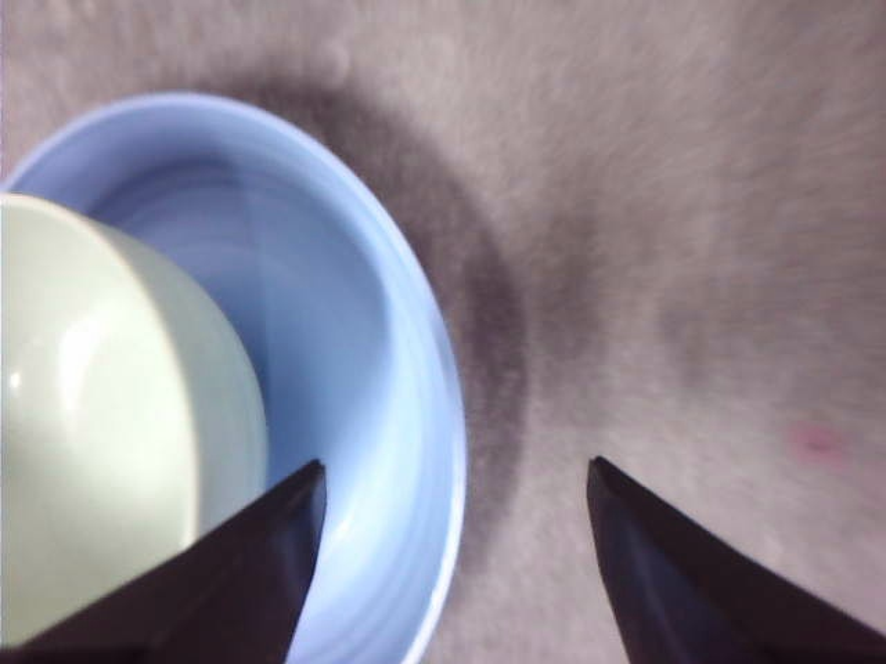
Can you tell me the distance from the gripper's fingers to the green bowl seen at (98,414)?

5.8 inches

Find: distance between gripper tips and the blue plate seen at (375,346).

3.0 inches

